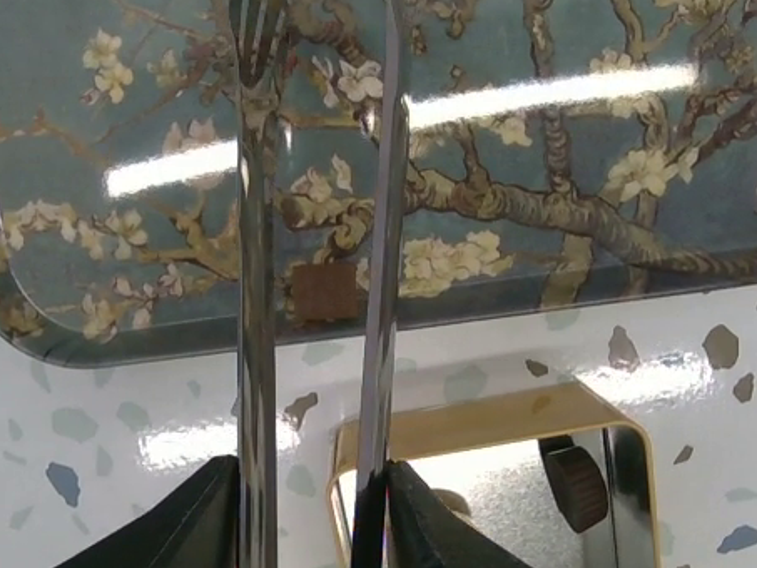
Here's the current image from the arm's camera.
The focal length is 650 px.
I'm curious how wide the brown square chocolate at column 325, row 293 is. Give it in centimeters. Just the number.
2.4
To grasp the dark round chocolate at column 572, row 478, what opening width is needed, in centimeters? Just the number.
2.3
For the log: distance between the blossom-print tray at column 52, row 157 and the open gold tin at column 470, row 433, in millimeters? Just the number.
190
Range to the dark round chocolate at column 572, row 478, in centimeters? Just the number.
25.7
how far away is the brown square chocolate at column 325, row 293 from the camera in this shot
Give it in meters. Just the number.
0.241
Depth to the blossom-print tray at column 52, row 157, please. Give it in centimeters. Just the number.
24.8
